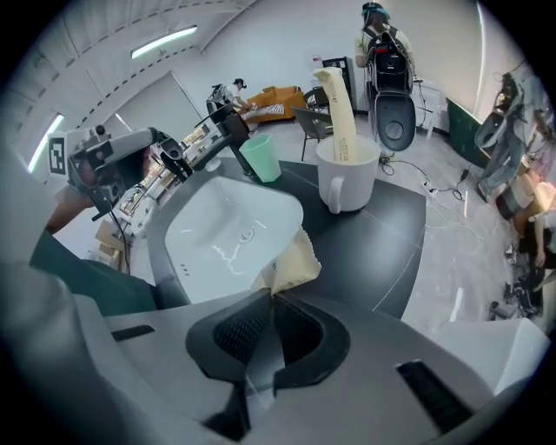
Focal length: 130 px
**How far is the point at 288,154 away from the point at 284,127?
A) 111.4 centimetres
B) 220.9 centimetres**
A)

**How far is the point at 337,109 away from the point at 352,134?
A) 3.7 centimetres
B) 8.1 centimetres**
A)

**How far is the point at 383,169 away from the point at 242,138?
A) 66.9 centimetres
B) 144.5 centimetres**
B)

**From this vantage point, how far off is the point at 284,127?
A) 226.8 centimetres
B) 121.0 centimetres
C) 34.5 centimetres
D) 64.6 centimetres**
A)

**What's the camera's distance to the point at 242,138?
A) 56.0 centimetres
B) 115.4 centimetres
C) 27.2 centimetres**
C)

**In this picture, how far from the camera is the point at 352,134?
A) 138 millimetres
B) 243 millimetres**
A)

